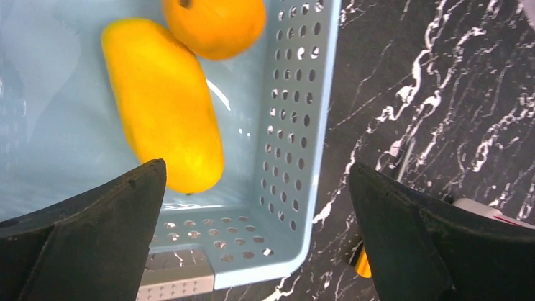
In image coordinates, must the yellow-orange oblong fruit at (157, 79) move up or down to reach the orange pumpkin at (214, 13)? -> up
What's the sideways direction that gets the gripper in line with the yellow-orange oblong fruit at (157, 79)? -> left
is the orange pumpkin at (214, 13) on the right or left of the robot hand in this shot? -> left
